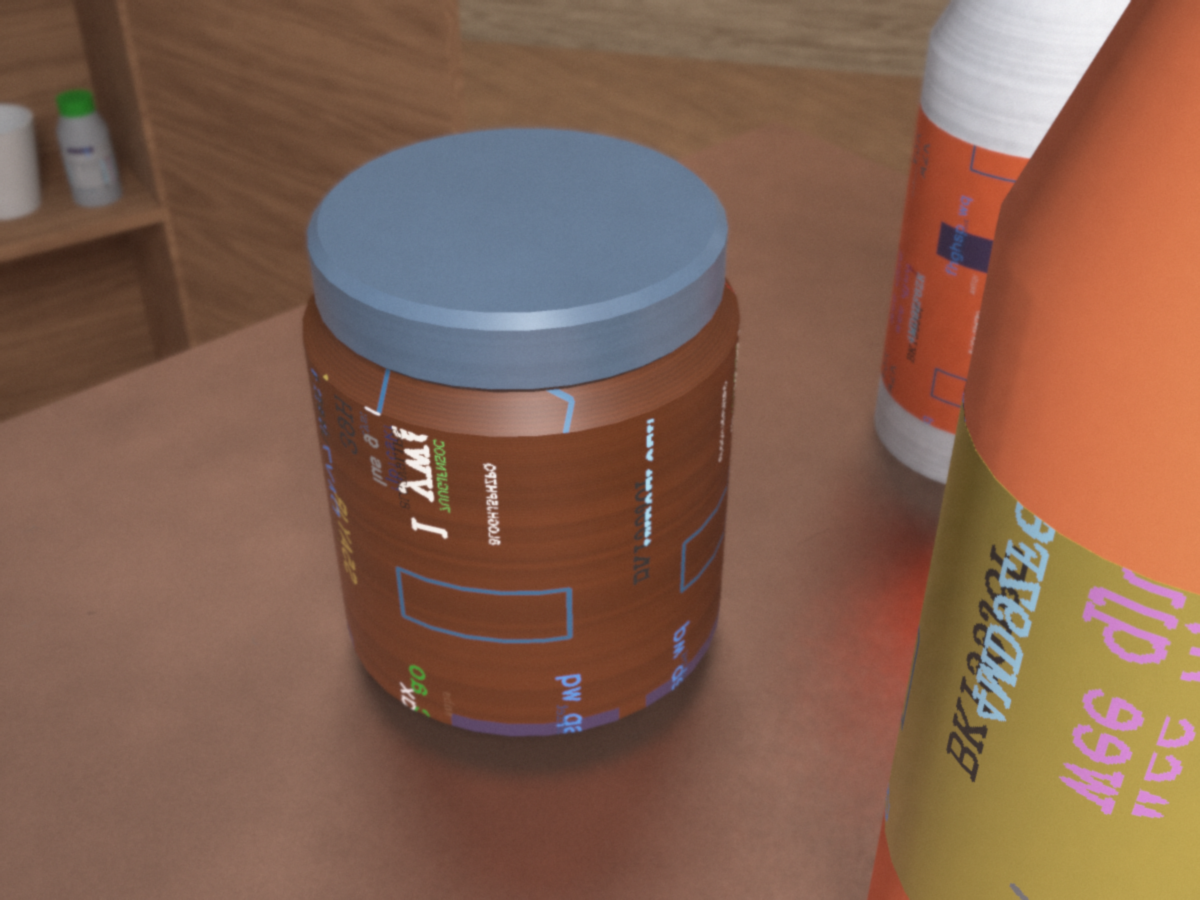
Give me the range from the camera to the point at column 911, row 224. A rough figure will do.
31 centimetres
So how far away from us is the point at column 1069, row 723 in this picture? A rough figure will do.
15 centimetres
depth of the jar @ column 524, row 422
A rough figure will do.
22 centimetres
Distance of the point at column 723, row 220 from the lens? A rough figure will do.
24 centimetres
